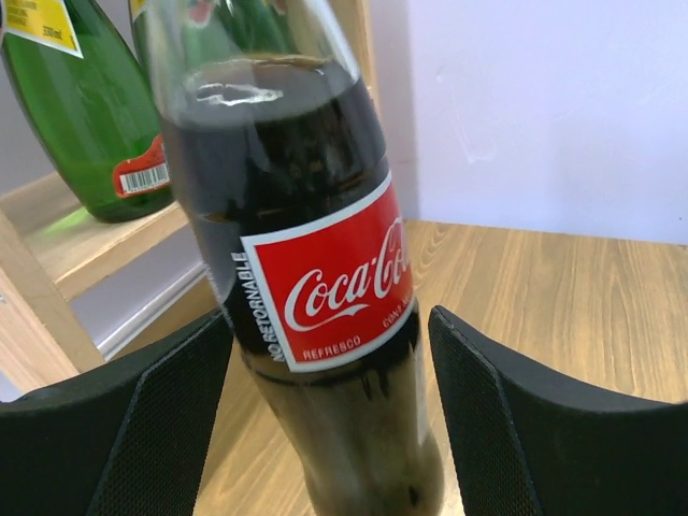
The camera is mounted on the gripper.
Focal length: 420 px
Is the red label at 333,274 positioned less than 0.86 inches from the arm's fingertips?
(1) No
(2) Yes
(1)
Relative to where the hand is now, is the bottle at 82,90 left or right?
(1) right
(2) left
(2)
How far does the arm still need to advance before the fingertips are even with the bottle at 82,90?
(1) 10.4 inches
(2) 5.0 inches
(2)
